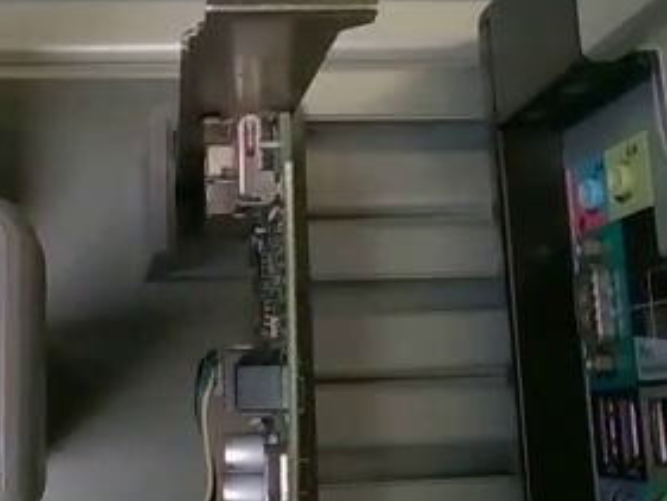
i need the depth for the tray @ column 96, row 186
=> The camera sees the tray @ column 96, row 186 at a depth of 21.5 centimetres.
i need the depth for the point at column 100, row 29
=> The camera sees the point at column 100, row 29 at a depth of 22.8 centimetres.
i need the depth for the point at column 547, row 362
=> The camera sees the point at column 547, row 362 at a depth of 21.9 centimetres.
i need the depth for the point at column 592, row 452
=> The camera sees the point at column 592, row 452 at a depth of 21.7 centimetres.
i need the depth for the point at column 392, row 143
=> The camera sees the point at column 392, row 143 at a depth of 24.0 centimetres.
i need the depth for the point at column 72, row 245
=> The camera sees the point at column 72, row 245 at a depth of 21.2 centimetres.
